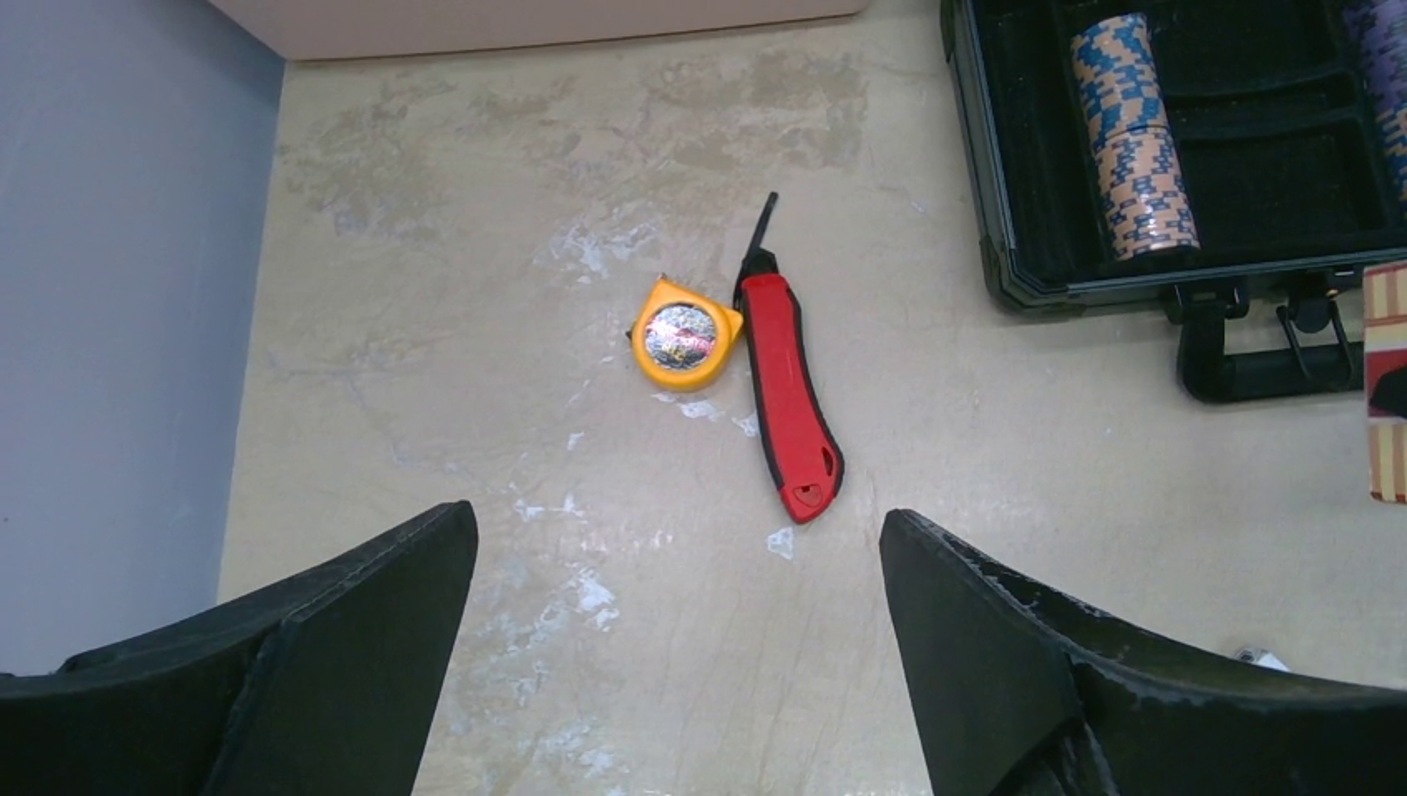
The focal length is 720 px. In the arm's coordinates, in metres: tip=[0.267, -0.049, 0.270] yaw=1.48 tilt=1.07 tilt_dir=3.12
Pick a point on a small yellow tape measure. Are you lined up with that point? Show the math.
Small yellow tape measure: at (686, 327)
Where the gripper would land if lowered straight down: (745, 549)
Gap right in the image: about -0.033 m
Gap up in the image: about 0.122 m
Image right, in the arm's axes = (cos(yaw), sin(yaw)) = (cos(1.48), sin(1.48)) = (0.091, 0.996)
Image up, in the arm's axes = (-sin(yaw), cos(yaw)) = (-0.996, 0.091)
Move = gap right * image right + gap up * image up = -0.033 * (0.091, 0.996) + 0.122 * (-0.996, 0.091) = (-0.125, -0.022) m
Goal = tip + move = (0.267, -0.049) + (-0.125, -0.022) = (0.142, -0.071) m
Distance to move = sqrt((-0.125)^2 + (-0.022)^2) = 0.127 m
Lined up (within 0.02 m)? 0.127 >= 0.02, so no
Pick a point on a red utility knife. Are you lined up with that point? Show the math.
Red utility knife: at (798, 443)
Where the gripper would land if lowered straight down: (745, 549)
Gap right in the image: about 0.030 m
Gap up in the image: about 0.056 m
Image right, in the arm's axes = (cos(yaw), sin(yaw)) = (cos(1.48), sin(1.48)) = (0.091, 0.996)
Image up, in the arm's axes = (-sin(yaw), cos(yaw)) = (-0.996, 0.091)
Move = gap right * image right + gap up * image up = 0.030 * (0.091, 0.996) + 0.056 * (-0.996, 0.091) = (-0.053, 0.035) m
Goal = tip + move = (0.267, -0.049) + (-0.053, 0.035) = (0.214, -0.014) m
Distance to move = sqrt((-0.053)^2 + 0.035^2) = 0.064 m
Lined up (within 0.02 m)? 0.064 >= 0.02, so no
